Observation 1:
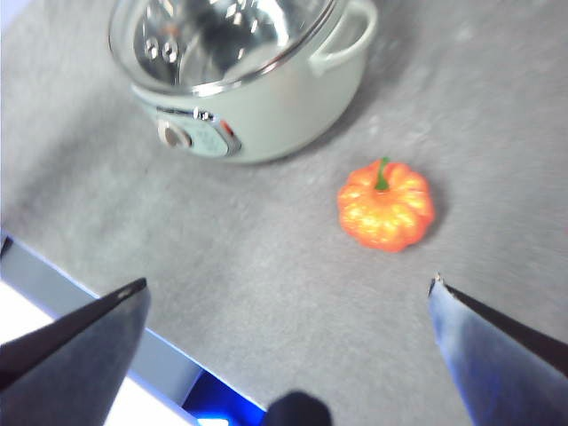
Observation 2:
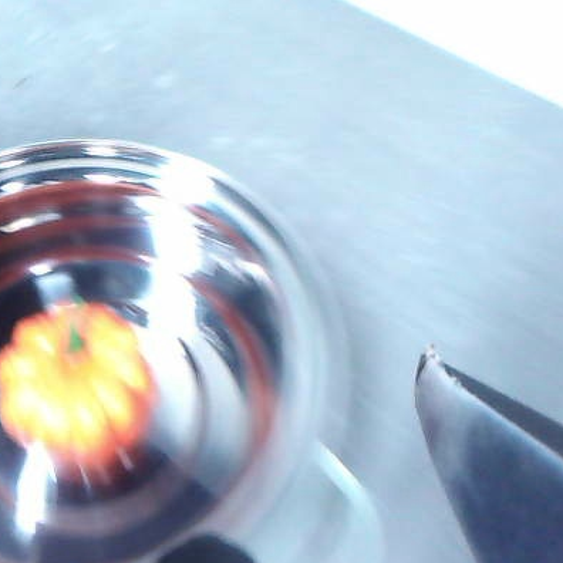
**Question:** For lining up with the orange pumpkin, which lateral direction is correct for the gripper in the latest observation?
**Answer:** Left

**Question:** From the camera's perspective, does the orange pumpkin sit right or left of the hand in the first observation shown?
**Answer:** Right

